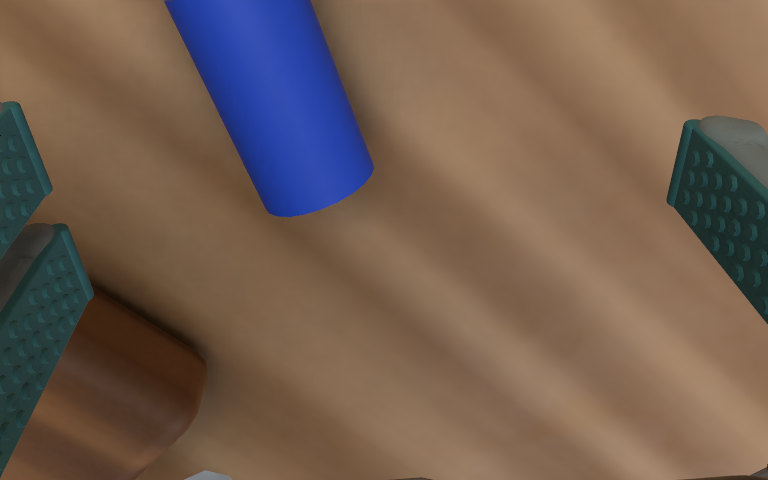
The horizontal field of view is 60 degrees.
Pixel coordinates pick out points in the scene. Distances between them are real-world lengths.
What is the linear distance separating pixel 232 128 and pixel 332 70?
25 millimetres

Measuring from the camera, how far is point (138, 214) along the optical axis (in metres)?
0.180

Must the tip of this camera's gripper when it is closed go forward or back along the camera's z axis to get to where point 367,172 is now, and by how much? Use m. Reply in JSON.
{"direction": "forward", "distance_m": 0.021}

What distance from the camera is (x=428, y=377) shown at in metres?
0.210

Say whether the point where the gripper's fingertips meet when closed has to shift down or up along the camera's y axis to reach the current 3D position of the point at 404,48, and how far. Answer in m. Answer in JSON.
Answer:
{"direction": "up", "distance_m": 0.034}

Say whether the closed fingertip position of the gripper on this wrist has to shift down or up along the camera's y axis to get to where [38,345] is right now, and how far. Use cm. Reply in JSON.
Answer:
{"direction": "down", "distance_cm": 3.0}

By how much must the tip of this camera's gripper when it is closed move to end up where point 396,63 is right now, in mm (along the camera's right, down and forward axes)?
(6, -31, 29)

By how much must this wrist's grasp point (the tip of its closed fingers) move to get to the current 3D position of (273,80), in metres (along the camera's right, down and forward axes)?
(-0.019, -0.021, 0.002)

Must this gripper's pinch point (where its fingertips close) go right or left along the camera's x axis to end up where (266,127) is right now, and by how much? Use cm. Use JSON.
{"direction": "left", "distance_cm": 2.2}

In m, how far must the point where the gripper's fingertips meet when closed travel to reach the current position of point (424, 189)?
0.047

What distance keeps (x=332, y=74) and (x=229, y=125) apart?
25mm

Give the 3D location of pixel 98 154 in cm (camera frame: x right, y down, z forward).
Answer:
(-7.3, -2.2, 17.1)

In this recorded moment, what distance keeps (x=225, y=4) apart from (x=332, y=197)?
4.5cm

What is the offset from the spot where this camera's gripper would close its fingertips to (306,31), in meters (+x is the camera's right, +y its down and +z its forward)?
(-0.013, -0.031, 0.004)

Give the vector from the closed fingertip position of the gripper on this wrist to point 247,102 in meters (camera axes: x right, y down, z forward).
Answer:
(-0.025, -0.017, 0.004)

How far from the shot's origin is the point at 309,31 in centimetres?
13.7

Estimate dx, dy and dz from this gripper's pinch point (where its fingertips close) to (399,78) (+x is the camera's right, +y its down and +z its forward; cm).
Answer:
(0.7, -2.8, 3.0)

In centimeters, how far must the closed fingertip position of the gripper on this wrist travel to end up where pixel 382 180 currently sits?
4.4

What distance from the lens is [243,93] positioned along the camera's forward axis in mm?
136

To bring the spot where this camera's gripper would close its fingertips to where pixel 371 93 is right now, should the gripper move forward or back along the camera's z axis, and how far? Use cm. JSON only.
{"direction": "forward", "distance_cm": 3.2}
